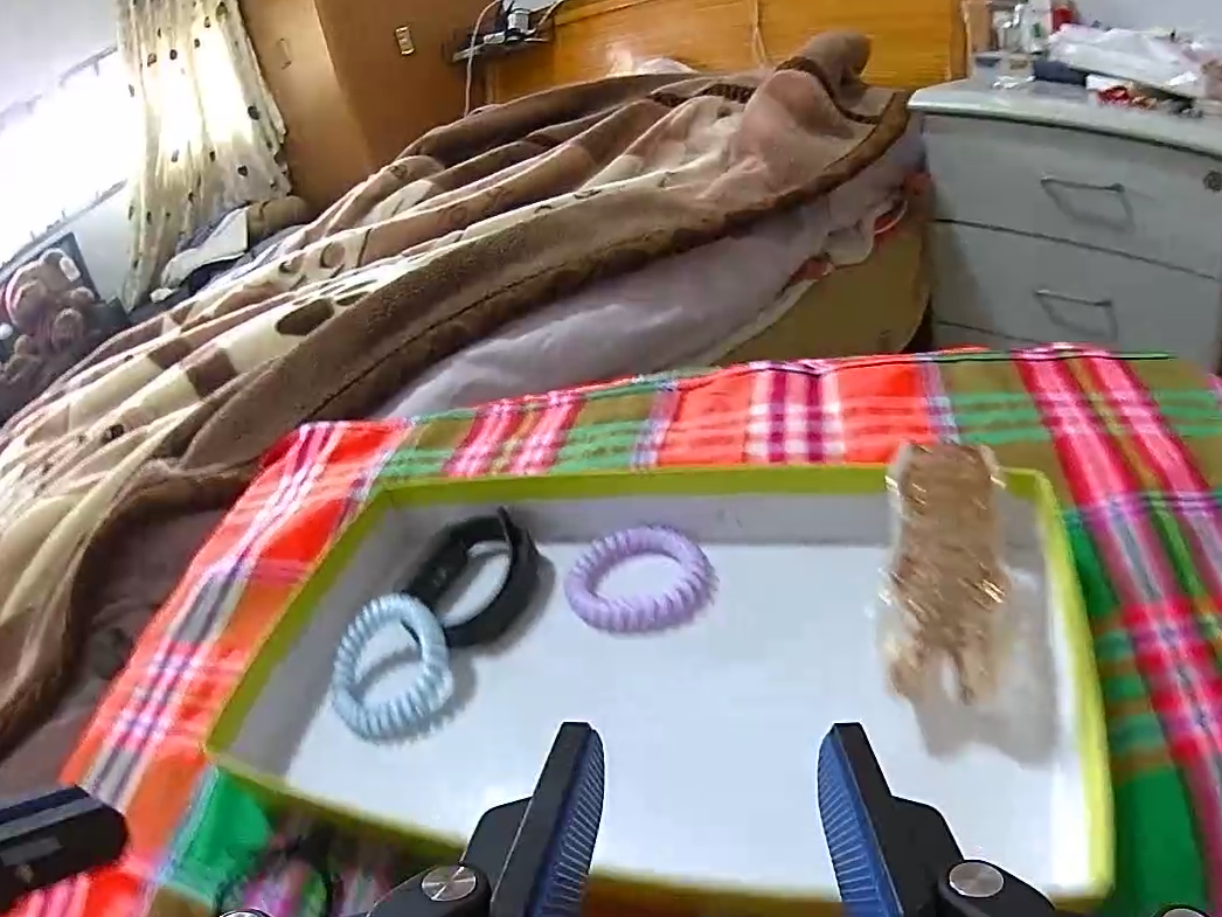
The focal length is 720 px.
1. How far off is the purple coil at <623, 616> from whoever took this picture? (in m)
0.250 metres
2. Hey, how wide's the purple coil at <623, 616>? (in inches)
2.1 inches
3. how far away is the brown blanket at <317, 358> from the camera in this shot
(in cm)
50.9 centimetres
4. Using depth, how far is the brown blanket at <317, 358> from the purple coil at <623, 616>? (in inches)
16.9 inches
